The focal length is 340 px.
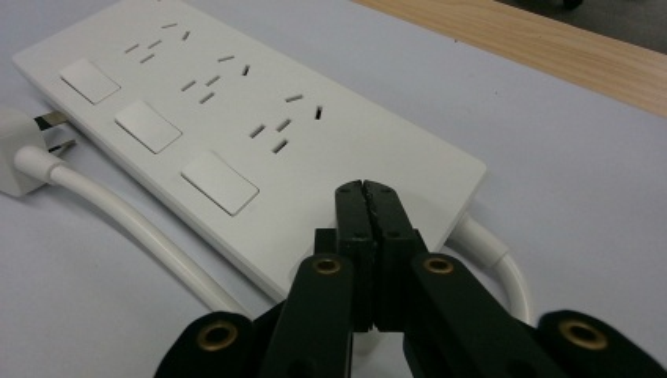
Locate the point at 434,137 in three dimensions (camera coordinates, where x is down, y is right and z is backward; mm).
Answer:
(-21, 41, -136)

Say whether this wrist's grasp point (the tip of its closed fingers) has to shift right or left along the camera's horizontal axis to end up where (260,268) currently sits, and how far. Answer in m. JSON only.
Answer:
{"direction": "left", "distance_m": 0.032}

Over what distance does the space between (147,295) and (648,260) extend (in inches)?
7.74

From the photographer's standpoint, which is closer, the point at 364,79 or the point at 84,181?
the point at 84,181

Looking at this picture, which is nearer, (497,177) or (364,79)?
(497,177)

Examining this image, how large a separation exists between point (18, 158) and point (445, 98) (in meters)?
0.194

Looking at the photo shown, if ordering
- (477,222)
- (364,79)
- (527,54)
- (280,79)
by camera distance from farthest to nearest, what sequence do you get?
(527,54)
(364,79)
(280,79)
(477,222)

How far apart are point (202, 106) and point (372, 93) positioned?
88 millimetres

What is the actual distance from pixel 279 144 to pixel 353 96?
4.0 centimetres

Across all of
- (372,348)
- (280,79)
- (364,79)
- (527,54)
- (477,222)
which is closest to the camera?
(372,348)

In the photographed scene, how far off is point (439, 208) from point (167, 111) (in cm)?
11.6

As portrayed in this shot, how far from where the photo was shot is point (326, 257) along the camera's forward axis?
0.074 metres

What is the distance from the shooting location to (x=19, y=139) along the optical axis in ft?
0.436

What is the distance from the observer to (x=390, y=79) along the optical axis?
189mm

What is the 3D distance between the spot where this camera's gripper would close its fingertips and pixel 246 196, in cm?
4.1

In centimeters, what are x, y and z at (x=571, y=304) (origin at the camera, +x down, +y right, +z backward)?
(4.3, 8.9, -12.6)

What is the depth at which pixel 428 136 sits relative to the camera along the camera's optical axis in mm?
136

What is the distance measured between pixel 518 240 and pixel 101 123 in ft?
0.587

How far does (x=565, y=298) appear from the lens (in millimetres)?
127

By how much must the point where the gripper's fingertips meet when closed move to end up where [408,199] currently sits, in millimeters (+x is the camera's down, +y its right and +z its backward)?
(-5, 18, -8)

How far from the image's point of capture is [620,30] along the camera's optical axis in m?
1.232

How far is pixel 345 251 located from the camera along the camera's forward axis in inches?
3.03

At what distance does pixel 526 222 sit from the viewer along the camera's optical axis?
144mm

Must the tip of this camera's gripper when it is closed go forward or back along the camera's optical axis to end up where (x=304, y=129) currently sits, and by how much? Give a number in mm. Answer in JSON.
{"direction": "forward", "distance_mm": 24}

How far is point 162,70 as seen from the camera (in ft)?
0.512

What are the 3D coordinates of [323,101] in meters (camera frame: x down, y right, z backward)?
(-0.038, -0.004, -0.145)

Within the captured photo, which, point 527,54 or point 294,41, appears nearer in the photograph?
point 294,41
